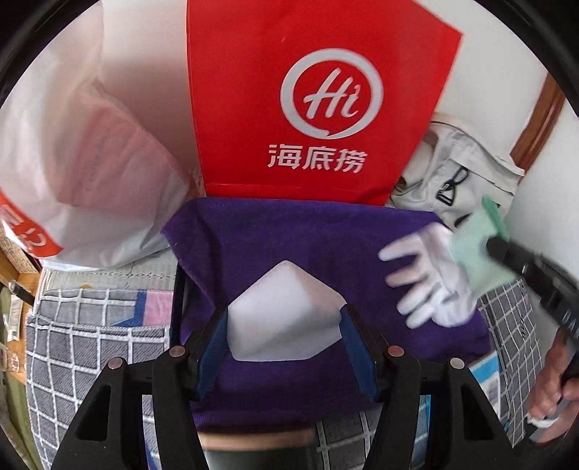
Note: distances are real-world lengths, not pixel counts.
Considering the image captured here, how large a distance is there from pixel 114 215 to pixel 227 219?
11.7 cm

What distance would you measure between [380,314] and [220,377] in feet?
0.554

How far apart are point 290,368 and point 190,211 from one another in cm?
17.5

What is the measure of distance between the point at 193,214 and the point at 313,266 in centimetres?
13.4

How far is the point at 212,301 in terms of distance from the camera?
0.180m

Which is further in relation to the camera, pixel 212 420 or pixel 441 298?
pixel 441 298

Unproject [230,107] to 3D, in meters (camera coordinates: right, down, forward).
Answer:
(-0.043, -0.113, 0.144)

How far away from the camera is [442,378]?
2.27 inches

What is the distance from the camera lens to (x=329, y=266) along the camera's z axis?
0.766 feet

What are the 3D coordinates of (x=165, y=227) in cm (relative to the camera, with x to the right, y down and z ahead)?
(-11.1, -2.2, 18.4)

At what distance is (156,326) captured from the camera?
0.580 feet

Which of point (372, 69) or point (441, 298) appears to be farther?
point (441, 298)

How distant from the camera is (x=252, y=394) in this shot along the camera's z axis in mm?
157

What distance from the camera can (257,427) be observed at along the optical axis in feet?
0.359

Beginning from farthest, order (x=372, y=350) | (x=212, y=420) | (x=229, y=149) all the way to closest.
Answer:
(x=229, y=149) → (x=212, y=420) → (x=372, y=350)

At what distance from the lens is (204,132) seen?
162 millimetres

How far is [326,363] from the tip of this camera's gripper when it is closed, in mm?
90

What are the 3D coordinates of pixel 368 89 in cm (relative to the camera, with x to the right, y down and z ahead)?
(6.6, -13.1, 13.5)

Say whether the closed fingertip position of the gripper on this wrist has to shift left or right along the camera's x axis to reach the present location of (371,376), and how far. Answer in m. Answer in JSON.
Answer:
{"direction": "right", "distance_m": 0.031}

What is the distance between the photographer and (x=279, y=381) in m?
0.167

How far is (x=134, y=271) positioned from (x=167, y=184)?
0.099 metres

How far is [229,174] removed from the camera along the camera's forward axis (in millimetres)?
205

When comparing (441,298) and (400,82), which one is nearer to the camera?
(400,82)

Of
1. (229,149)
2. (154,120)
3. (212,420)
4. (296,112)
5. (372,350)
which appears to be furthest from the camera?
(154,120)

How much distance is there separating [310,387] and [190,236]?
0.564 feet

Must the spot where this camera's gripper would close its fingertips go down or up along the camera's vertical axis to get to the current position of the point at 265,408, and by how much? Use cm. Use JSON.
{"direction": "down", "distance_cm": 9.6}

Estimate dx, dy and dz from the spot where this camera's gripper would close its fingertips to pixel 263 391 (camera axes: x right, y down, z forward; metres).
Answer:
(-0.019, 0.083, 0.030)
